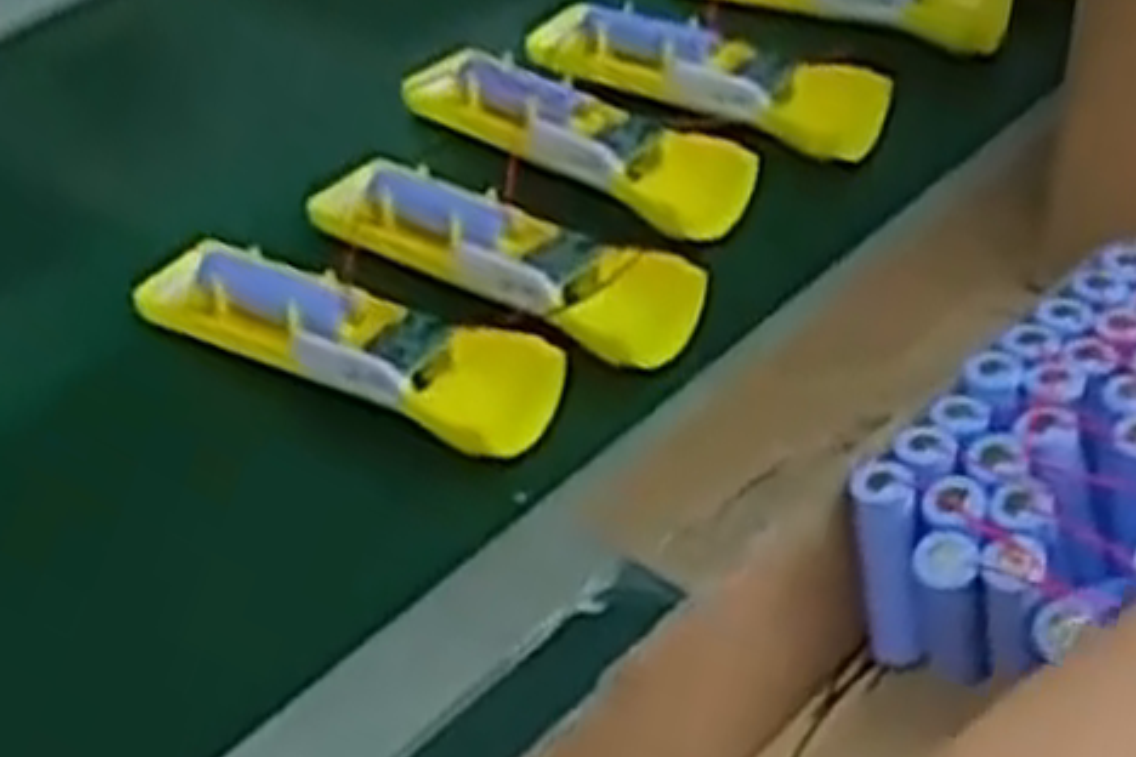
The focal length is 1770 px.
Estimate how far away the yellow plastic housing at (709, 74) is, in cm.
75.3
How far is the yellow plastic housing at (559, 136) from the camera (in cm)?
71.1
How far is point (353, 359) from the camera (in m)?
0.611
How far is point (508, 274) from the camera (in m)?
0.644
